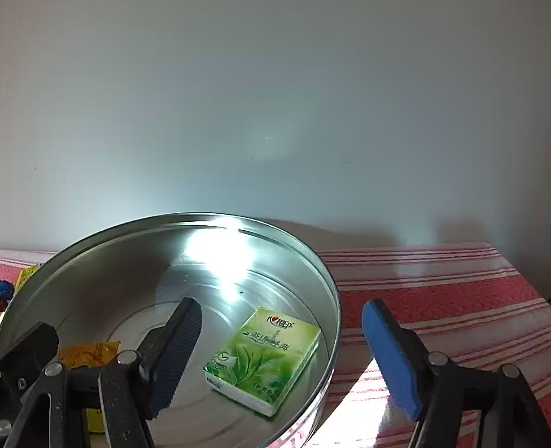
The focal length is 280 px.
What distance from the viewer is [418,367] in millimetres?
66

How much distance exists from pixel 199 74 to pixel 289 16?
11.7 cm

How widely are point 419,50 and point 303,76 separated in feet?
0.46

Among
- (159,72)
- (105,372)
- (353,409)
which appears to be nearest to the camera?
(105,372)

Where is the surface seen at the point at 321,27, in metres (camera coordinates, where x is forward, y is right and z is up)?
(0.233, 0.047, 0.207)

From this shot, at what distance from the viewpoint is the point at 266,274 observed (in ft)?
0.84

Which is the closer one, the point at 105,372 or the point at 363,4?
the point at 105,372

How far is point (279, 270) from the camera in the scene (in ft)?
0.81

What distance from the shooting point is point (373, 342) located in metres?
0.10

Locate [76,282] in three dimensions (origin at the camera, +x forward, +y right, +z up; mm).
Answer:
(234, -214, -61)

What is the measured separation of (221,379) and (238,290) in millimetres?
110

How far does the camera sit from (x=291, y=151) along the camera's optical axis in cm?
30.8

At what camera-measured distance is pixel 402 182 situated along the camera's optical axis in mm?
317

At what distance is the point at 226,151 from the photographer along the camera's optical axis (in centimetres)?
31.3

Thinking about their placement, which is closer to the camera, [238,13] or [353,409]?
[353,409]

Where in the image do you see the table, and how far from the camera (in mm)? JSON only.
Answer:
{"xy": [479, 302], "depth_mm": 240}

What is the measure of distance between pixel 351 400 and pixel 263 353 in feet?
0.24

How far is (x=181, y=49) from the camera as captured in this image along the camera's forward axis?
250 millimetres
